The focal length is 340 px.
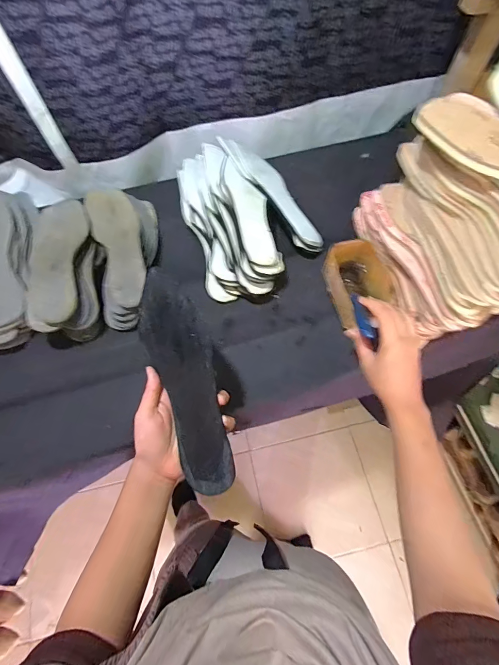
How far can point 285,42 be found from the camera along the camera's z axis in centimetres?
67.6

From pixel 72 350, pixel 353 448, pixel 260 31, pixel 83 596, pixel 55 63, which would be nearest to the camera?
pixel 83 596

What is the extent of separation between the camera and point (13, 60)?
1.839 ft

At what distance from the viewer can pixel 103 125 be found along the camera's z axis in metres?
0.685

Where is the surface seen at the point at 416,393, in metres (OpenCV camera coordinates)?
(0.200, 0.073, 0.405)

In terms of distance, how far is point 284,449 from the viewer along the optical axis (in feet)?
4.254

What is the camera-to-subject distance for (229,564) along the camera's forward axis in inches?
17.87

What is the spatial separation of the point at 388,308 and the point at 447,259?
0.109 metres

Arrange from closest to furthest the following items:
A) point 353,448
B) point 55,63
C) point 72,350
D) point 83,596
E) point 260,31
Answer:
point 83,596 → point 72,350 → point 55,63 → point 260,31 → point 353,448

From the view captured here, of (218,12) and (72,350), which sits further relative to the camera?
(218,12)

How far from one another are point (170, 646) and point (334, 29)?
3.190ft

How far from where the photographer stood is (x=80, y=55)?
581mm

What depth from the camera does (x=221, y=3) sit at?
60.6 centimetres

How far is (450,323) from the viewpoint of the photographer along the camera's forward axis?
1.488ft

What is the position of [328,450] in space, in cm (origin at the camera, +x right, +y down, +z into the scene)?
(29.8, 44.4, 127.7)

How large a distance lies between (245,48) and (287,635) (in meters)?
0.893

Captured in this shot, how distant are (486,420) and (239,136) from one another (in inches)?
33.36

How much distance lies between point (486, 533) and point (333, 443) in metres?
0.506

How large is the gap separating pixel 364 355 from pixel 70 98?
0.697m

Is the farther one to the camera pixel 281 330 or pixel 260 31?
pixel 260 31

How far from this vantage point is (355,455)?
4.174 ft

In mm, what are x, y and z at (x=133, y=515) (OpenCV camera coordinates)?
(-126, 199, 369)
